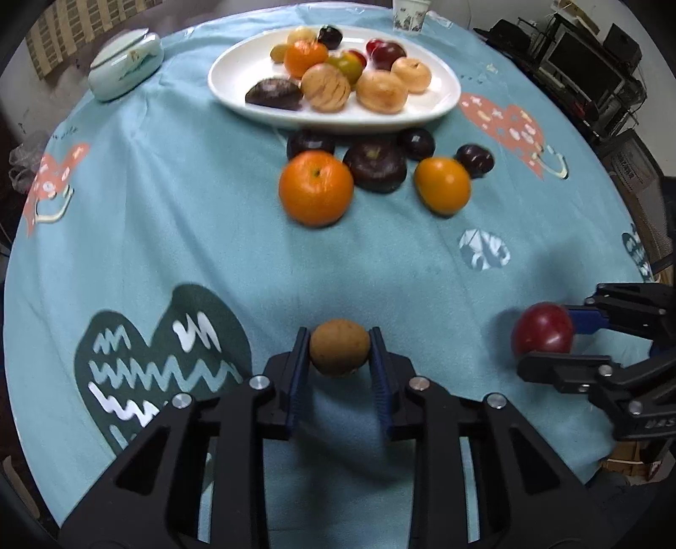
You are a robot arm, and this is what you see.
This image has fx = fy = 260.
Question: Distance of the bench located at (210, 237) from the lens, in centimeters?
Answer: 15.0 centimeters

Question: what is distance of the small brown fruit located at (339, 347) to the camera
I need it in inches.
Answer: 4.2 inches

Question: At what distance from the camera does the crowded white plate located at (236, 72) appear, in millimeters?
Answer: 204 millimeters

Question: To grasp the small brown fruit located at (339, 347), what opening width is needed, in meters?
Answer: 0.027 meters

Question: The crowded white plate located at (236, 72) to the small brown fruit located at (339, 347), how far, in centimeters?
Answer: 28.4 centimeters

